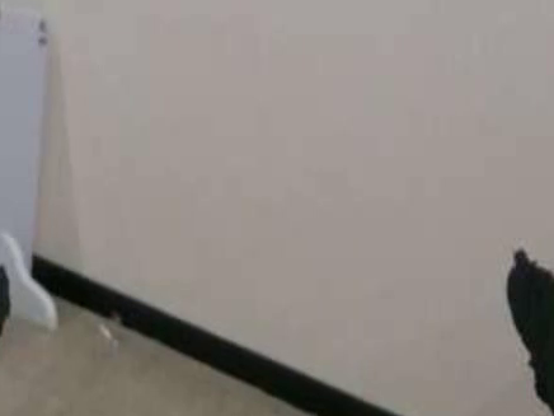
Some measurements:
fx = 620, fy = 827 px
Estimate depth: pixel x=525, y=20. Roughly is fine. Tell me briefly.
Approximately 96 cm.
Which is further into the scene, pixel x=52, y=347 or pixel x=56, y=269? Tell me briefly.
My answer is pixel x=56, y=269.
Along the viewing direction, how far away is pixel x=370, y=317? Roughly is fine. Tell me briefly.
107 cm, roughly.
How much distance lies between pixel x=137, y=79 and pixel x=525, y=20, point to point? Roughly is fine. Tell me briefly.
My estimate is 64 cm.
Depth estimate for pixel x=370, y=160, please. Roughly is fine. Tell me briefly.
It's 104 cm away.
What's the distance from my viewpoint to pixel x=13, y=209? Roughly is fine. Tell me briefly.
It's roughly 115 cm from the lens.
